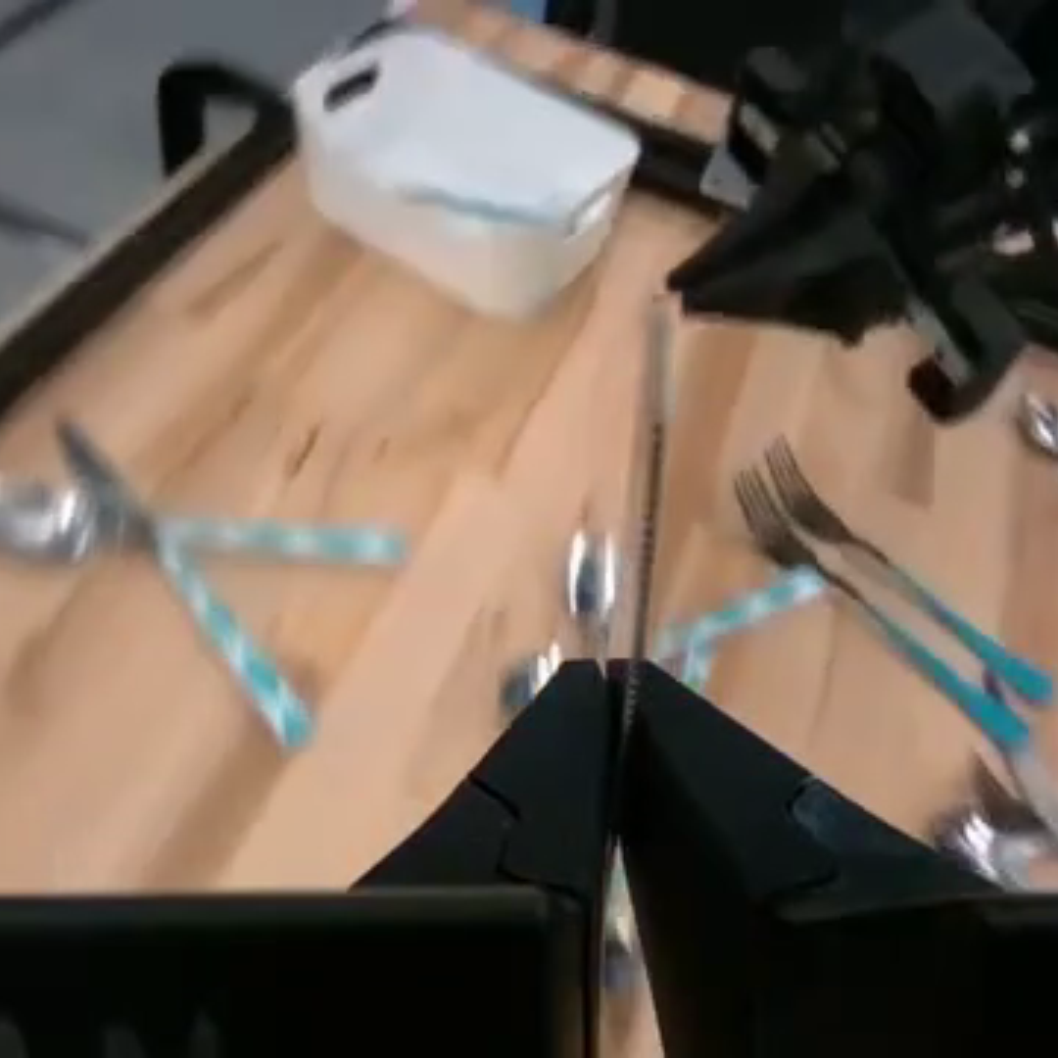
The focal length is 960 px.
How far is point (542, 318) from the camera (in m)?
0.62
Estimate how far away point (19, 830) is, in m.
0.38
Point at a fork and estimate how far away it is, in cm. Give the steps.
Pixel: (800, 501)
Opposite edges: (767, 461), (1039, 703)
Size in pixels = √((1039 - 767)² + (703 - 461)²) = 364 px
Actual size ≈ 19.8 cm
Depth = focal length × actual size / size in pixels = 960 × 19.8 / 364 = 52.2 cm
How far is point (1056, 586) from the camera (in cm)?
55.8
